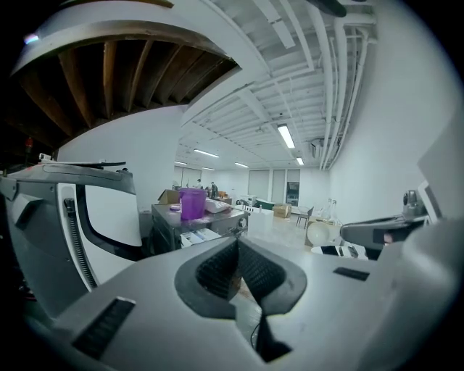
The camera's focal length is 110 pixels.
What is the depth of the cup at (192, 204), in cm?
59.8
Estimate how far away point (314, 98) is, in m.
1.302
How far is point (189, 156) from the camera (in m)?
4.604
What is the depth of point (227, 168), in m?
5.830
